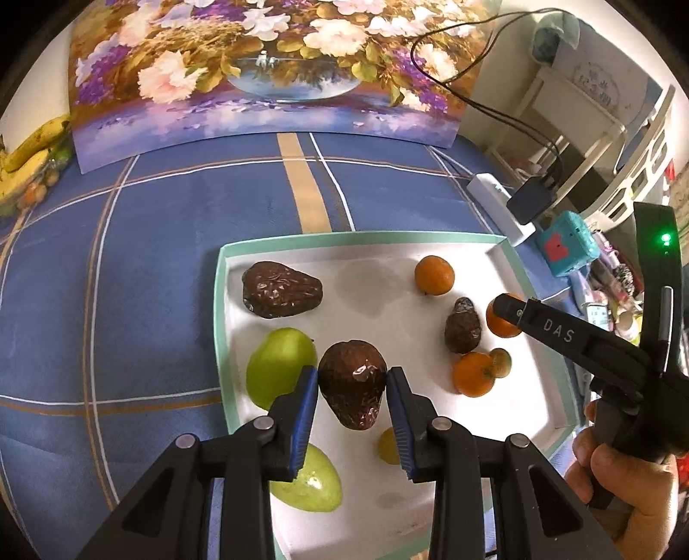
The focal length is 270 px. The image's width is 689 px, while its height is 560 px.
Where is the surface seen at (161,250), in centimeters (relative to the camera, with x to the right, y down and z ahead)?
(-15.3, -4.3, 17.5)

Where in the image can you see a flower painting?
(266, 73)

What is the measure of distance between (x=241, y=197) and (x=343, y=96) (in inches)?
7.93

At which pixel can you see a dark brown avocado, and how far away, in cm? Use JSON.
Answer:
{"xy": [352, 390], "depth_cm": 10.8}

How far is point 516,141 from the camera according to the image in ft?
1.43

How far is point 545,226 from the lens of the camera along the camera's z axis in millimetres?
378

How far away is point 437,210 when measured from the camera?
0.28 metres

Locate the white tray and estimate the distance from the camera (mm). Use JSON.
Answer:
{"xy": [352, 239], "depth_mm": 201}

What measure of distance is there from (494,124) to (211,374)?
2.221 ft

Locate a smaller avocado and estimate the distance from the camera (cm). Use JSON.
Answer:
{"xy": [463, 325], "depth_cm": 18.3}

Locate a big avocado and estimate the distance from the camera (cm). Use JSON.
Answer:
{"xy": [282, 290], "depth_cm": 16.2}

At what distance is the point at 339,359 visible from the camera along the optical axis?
11.2cm

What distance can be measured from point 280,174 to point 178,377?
0.21m

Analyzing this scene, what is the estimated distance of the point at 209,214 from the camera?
0.657 feet

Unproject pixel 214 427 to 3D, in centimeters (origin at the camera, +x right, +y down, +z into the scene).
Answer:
(-8.5, 7.9, 13.8)

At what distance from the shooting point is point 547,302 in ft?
0.92

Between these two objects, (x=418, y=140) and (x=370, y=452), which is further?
(x=418, y=140)

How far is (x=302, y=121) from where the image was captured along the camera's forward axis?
11.07 inches

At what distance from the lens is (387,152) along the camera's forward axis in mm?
319

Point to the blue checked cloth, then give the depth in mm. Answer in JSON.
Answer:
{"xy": [129, 267], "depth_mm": 161}

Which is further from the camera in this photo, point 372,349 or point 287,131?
point 287,131

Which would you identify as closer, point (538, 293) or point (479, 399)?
point (479, 399)

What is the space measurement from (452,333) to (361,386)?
10.7 centimetres
